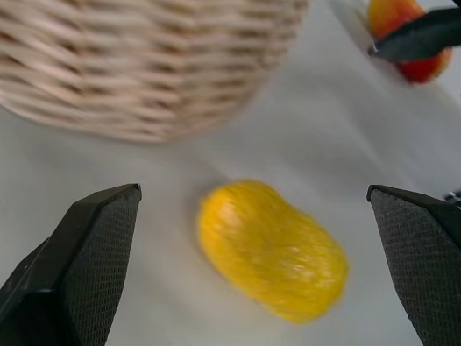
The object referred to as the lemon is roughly 0.072 m long.
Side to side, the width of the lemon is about 0.045 m.
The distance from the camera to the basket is 0.128 m.
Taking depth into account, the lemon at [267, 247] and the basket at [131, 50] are 0.095 m apart.
